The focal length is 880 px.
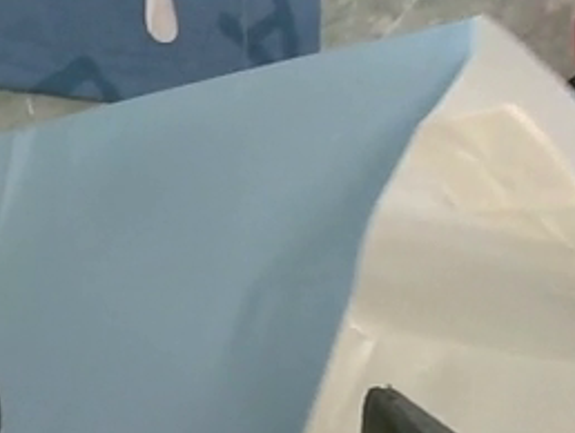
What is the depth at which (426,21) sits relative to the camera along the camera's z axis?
21.15 inches

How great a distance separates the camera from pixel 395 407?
13.0cm

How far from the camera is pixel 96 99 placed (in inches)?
15.90

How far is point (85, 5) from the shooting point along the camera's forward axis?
0.40 m

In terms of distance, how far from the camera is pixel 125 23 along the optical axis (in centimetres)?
41.2

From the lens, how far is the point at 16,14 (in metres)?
0.38

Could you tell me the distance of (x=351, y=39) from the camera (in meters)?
0.50

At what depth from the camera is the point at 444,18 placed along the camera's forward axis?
54.7 cm
